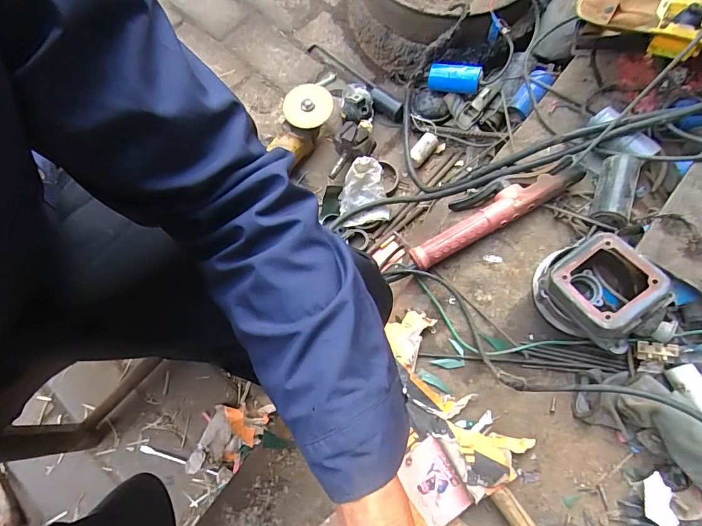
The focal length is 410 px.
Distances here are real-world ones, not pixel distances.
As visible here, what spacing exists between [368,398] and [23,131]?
224mm

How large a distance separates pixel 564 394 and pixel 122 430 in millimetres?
743

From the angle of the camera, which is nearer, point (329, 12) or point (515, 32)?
point (515, 32)

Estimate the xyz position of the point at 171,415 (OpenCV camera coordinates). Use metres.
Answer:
(-0.325, 0.276, 0.738)

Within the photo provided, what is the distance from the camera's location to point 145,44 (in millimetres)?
206

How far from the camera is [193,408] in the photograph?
0.736 metres

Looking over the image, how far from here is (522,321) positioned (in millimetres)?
600

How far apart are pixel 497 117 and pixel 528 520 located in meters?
0.698

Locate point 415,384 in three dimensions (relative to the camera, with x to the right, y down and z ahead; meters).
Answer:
(0.090, 0.171, 0.571)

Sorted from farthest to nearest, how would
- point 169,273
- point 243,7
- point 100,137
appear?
1. point 243,7
2. point 169,273
3. point 100,137

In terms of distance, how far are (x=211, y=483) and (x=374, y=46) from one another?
3.090 feet

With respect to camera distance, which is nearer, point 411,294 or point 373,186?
point 411,294

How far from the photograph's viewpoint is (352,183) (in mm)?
808

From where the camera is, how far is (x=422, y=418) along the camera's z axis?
1.814 ft

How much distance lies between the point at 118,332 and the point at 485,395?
463 millimetres

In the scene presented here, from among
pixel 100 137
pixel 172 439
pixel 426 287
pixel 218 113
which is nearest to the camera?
pixel 100 137

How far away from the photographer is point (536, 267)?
0.621 metres

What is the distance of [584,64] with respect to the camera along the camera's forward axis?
732 mm

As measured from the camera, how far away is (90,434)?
706 millimetres

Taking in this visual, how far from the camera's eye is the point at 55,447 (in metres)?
0.654

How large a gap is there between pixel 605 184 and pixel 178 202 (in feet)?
1.973

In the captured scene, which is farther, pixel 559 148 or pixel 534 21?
pixel 534 21

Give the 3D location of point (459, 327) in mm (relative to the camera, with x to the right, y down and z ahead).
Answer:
(162, 97, 605)
